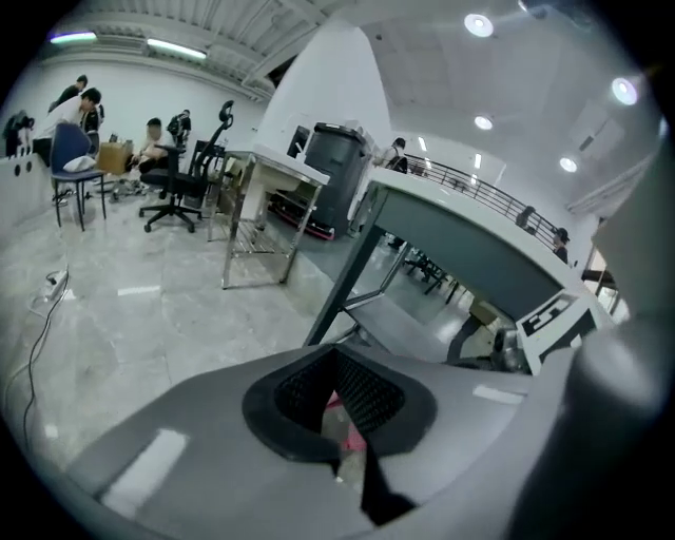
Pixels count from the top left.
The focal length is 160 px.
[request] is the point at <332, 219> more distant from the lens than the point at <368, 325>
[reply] Yes
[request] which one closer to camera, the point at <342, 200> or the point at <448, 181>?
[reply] The point at <342, 200>
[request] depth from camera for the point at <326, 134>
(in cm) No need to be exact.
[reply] ~119 cm
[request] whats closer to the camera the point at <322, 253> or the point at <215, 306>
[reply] The point at <215, 306>
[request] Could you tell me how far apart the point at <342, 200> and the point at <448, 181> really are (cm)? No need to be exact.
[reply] ~609 cm
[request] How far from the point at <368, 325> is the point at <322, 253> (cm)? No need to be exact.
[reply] ~80 cm
